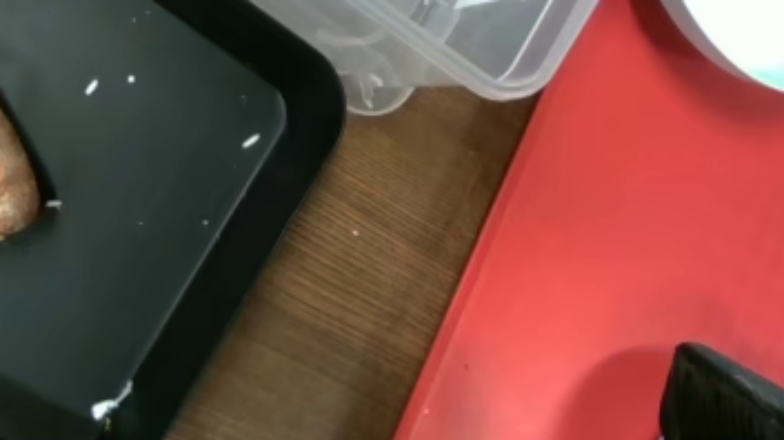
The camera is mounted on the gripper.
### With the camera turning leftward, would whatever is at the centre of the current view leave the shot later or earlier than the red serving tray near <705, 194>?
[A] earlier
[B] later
[B]

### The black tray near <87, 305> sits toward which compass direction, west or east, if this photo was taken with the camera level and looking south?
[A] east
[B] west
[A]

